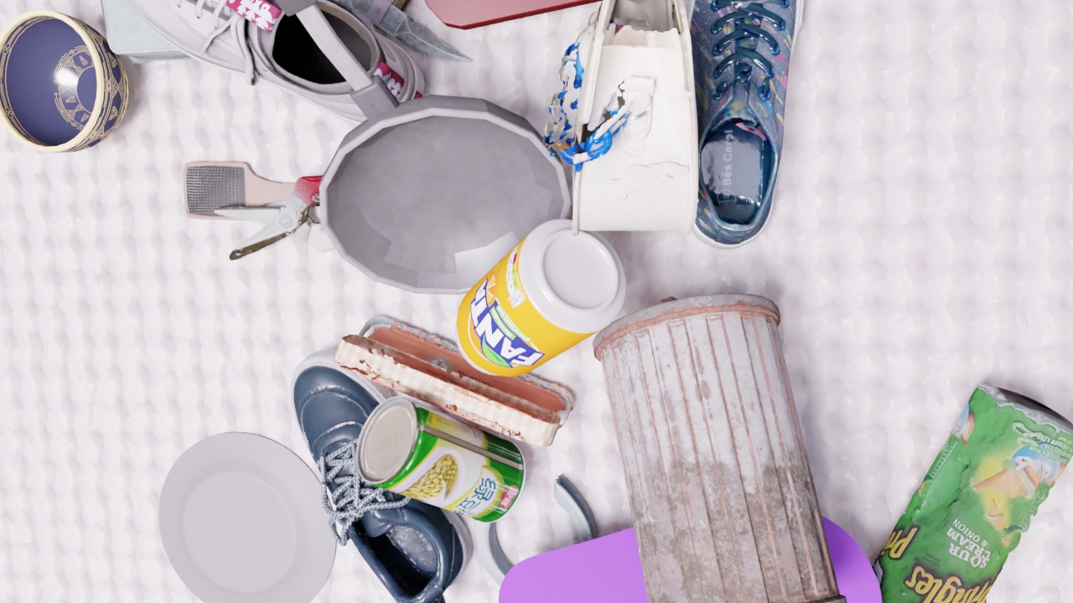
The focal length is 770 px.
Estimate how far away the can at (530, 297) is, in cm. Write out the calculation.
Edges: (462, 356), (610, 246)
Actual size parallel to the image plane ~ 13.2 cm
Size in the image = sqrt((610 - 462)**2 + (356 - 246)**2) = 184 px
Depth = focal length * actual size / size in the image = 770 * 13.2 / 184 = 55.2 cm
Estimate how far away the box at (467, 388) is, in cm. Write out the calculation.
Edges: (343, 336), (563, 424)
Actual size parallel to the image plane ~ 18.6 cm
Size in the image = sqrt((563 - 343)**2 + (424 - 336)**2) = 237 px
Depth = focal length * actual size / size in the image = 770 * 18.6 / 237 = 60.4 cm
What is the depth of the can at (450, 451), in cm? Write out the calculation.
Edges: (361, 429), (520, 493)
Actual size parallel to the image plane ~ 13.0 cm
Size in the image = sqrt((520 - 361)**2 + (493 - 429)**2) = 171 px
Depth = focal length * actual size / size in the image = 770 * 13.0 / 171 = 58.5 cm
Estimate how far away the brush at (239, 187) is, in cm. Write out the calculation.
Edges: (184, 187), (294, 187)
Actual size parallel to the image plane ~ 9.4 cm
Size in the image = 294 - 184 = 110 px
Depth = focal length * actual size / size in the image = 770 * 9.4 / 110 = 65.8 cm
